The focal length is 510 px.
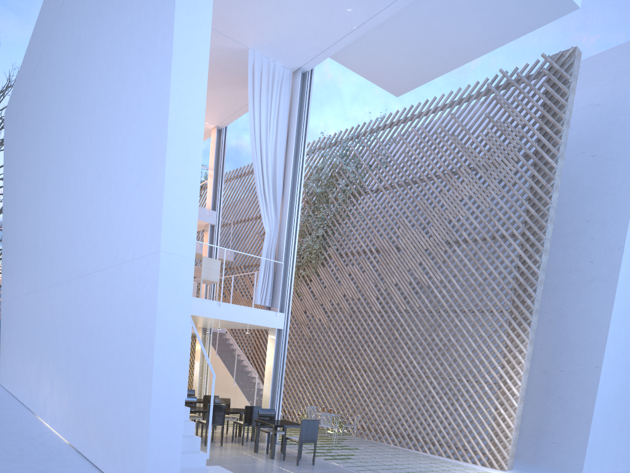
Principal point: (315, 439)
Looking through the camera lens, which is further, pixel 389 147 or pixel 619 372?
pixel 389 147

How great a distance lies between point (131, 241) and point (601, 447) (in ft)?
17.9

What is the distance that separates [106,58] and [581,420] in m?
5.53

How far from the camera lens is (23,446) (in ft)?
13.4

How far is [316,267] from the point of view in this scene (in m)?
7.41

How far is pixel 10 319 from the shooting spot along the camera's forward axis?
24.8 feet

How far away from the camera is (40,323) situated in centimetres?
551

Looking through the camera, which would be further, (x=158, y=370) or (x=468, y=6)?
(x=468, y=6)

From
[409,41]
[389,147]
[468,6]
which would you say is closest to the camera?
[468,6]

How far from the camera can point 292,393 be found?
795 centimetres

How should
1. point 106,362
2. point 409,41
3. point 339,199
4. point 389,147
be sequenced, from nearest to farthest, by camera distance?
1. point 106,362
2. point 409,41
3. point 389,147
4. point 339,199

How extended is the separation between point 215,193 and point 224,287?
2723mm

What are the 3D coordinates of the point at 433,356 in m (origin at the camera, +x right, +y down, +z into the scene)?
(1.40, -0.99, 6.00)

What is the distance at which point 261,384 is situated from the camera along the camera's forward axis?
8394 millimetres

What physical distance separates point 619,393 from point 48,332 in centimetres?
634

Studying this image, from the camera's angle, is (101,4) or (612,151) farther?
(612,151)

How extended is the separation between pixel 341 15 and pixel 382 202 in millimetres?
2546

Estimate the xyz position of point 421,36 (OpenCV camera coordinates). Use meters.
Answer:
(0.98, -3.69, 4.63)

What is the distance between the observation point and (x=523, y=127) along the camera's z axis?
5231mm

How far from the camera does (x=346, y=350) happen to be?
709 cm

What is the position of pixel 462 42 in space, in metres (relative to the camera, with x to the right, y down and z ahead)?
(1.35, -3.65, 4.65)

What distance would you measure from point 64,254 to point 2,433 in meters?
1.69

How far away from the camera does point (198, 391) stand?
696 cm
